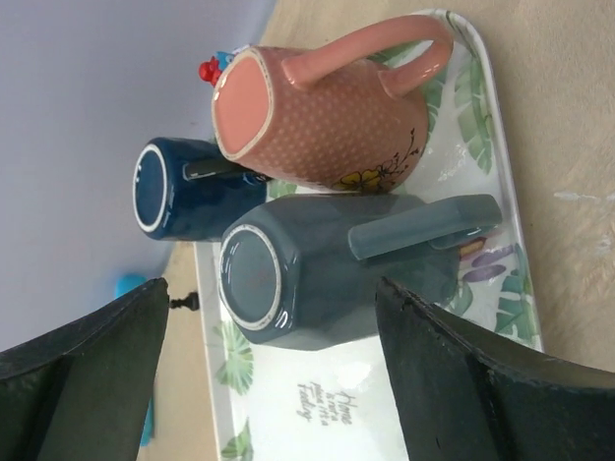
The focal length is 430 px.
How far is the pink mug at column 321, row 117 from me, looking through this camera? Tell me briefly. Close to 7.9 inches.
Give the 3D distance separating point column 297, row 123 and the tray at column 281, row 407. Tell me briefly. That's roughly 9.9 inches.
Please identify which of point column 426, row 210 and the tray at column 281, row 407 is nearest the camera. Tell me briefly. The nearer one is point column 426, row 210.
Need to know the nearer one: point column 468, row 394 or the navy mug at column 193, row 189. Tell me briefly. It looks like point column 468, row 394 is nearer.
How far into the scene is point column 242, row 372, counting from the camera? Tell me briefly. That's 15.5 inches.
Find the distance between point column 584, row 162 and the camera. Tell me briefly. Somewhere near 7.9 inches.
